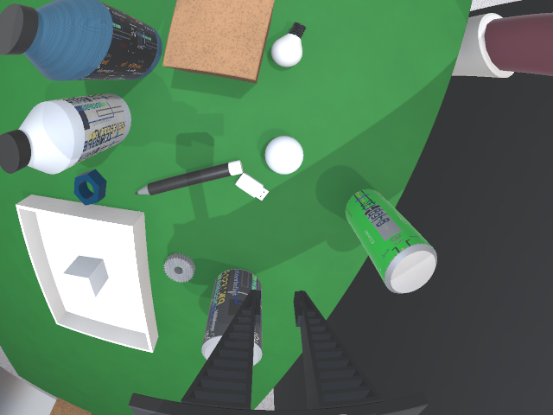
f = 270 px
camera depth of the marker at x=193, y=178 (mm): 286
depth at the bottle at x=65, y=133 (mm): 158
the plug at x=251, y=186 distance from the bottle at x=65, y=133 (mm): 199
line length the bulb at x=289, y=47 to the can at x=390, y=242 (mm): 198
